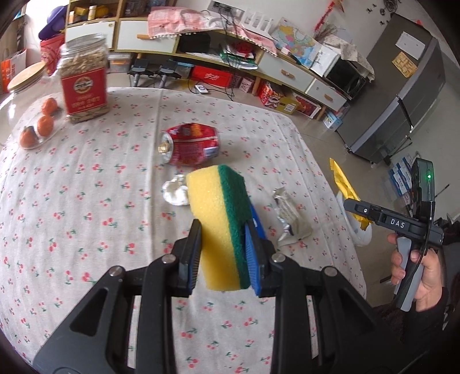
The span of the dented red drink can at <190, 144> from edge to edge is 3 inches.
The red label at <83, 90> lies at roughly 8 inches from the camera.
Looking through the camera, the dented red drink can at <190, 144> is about 10 inches away.
